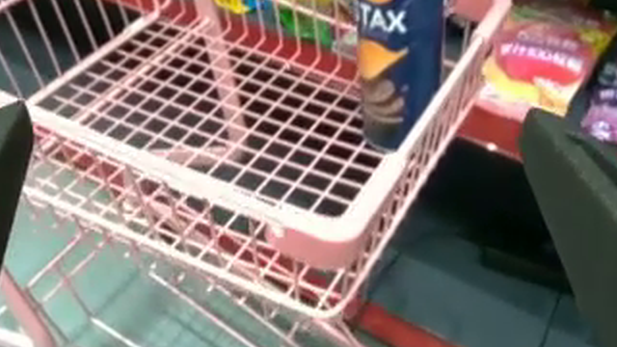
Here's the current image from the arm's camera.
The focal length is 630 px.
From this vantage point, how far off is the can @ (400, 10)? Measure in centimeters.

45.3cm.

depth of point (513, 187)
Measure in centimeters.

117.1cm.

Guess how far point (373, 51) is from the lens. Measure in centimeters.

48.3cm.

